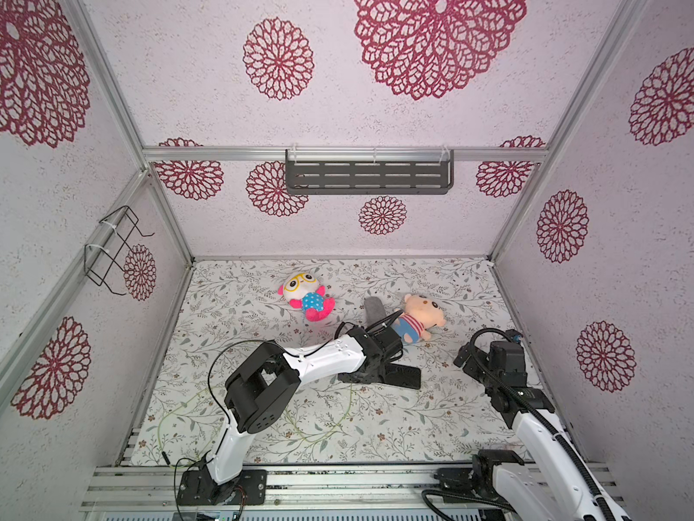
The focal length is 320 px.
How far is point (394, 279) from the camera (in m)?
1.177
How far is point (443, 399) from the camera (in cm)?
89.4
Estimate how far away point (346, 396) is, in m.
0.895
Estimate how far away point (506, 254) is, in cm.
122.9
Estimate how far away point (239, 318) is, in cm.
106.5
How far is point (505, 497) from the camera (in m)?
0.615
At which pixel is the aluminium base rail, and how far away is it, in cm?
(317, 489), 76.6 cm
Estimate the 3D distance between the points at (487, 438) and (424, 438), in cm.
16.1
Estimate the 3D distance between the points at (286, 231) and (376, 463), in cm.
79.7
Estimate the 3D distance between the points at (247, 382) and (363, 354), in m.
0.225
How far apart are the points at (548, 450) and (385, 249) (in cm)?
87.2
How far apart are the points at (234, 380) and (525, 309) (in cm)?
101.0
